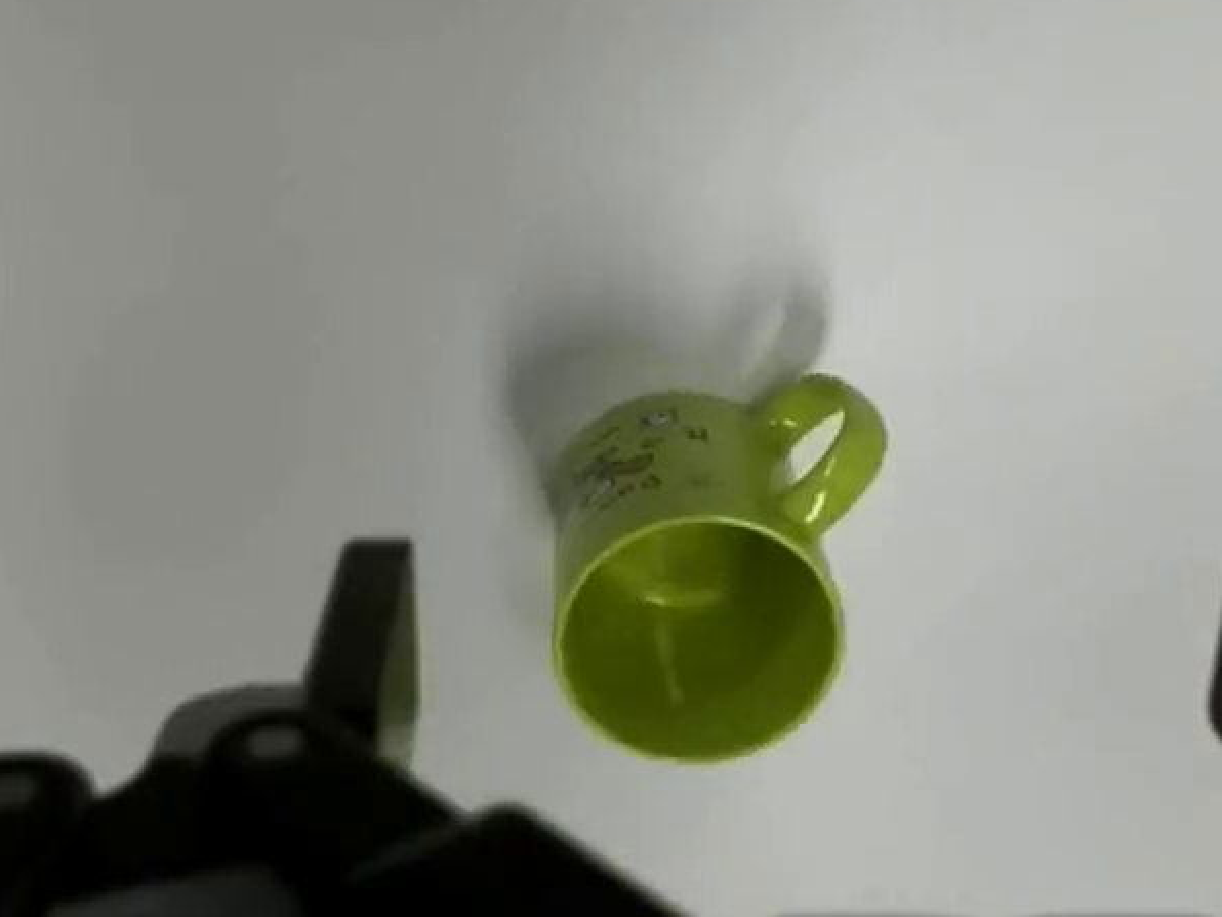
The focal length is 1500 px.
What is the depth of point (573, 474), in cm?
49.3
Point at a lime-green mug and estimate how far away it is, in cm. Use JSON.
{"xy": [696, 593], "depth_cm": 52.3}
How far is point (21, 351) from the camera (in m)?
0.50
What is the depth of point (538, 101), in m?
0.47
